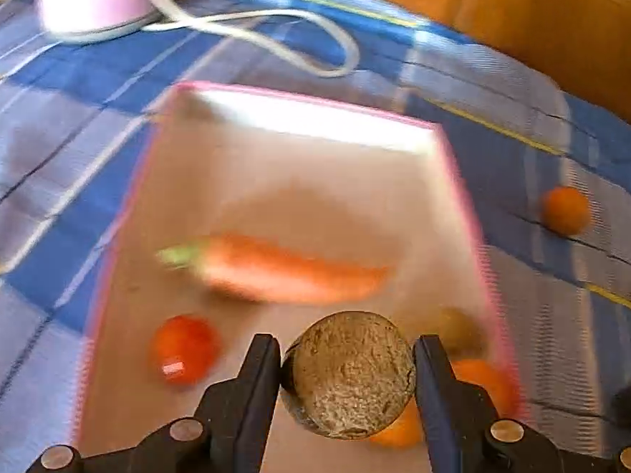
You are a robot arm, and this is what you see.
1. Going sideways from the left border of the picture to the orange located at (564, 207), would the path cross the carrot's horizontal position?
yes
2. To close the gap between the orange located at (564, 207) and the carrot by moving only the carrot, which way should the arm slide it in the image, left or right?
right
